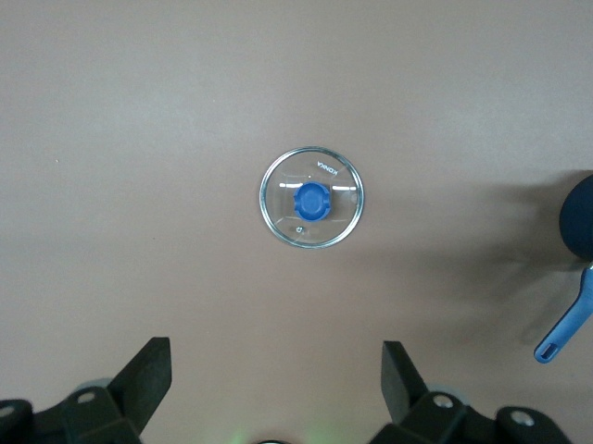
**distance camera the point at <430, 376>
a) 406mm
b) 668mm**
b)

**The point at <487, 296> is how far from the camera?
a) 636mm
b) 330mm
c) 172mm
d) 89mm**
a)

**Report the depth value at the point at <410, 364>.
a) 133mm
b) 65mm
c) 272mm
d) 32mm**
a)

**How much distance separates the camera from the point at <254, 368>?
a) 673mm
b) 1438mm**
a)

